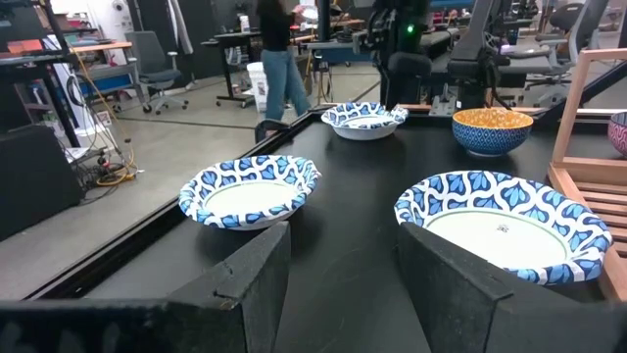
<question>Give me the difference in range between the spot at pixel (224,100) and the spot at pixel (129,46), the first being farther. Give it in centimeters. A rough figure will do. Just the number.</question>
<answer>81</answer>
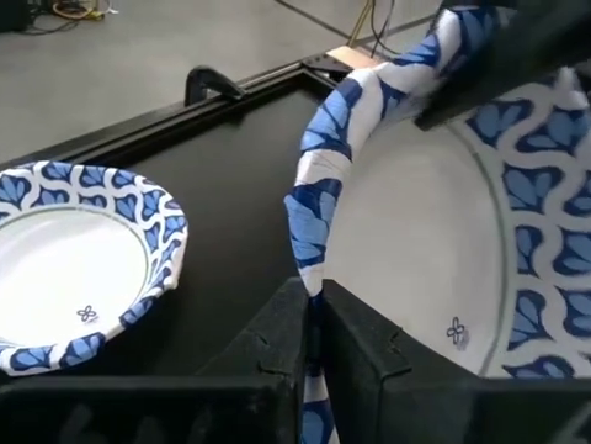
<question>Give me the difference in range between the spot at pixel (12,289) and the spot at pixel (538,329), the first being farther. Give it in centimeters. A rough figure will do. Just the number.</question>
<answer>10</answer>
